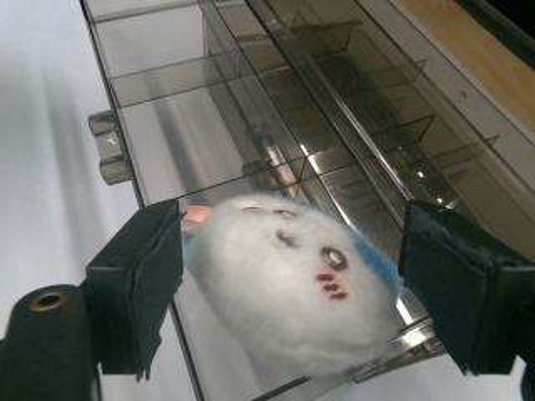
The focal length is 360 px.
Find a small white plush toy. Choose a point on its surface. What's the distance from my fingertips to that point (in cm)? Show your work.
Where the fingertips would meet: at (289, 221), depth ≈ 11.2 cm
Small white plush toy: at (298, 283), depth ≈ 8.5 cm
Ahead = object depth - fingertip depth = 8.5 - 11.2 = -2.7 cm
Right of the fingertips ≈ 0.0 cm
Down from the fingertips ≈ 1.3 cm
Straight-line distance = √(ahead² + right² + down²) = √((-2.7)² + 0.0² + 1.3²) = 3.0 cm
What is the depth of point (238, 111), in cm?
23.4
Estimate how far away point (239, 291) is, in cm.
8.6
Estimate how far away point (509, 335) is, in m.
0.068
